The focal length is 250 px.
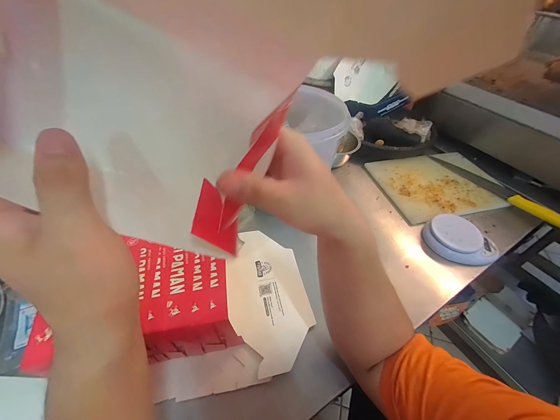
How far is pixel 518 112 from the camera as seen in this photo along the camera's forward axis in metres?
0.69

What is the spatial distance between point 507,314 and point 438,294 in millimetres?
305

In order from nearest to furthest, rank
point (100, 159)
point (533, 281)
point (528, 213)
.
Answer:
point (100, 159)
point (528, 213)
point (533, 281)

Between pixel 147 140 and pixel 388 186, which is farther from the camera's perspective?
pixel 388 186

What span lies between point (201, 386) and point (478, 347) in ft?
3.77

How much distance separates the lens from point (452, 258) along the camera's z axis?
54.6 cm

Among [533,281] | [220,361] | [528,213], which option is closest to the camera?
[220,361]

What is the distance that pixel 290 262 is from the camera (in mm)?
525

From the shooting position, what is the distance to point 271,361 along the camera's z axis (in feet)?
1.29

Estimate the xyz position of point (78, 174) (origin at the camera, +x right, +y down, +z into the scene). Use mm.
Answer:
(-111, -20, 141)

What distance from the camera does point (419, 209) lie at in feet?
2.11

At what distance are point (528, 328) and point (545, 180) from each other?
2.020 feet

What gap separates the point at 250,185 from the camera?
180 millimetres

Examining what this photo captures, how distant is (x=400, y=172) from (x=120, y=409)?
2.532 ft

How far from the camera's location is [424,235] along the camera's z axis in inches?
22.76

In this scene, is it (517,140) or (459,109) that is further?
(459,109)

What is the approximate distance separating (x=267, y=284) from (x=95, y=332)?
35.5cm

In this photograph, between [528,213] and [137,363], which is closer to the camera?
[137,363]

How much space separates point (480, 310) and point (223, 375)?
1157mm

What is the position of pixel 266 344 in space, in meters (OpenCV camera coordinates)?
(-0.022, 0.216, 0.410)

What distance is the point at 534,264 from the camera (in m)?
1.31

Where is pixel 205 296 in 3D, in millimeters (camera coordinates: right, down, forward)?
(-103, 119, 350)

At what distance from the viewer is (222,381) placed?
0.38 meters
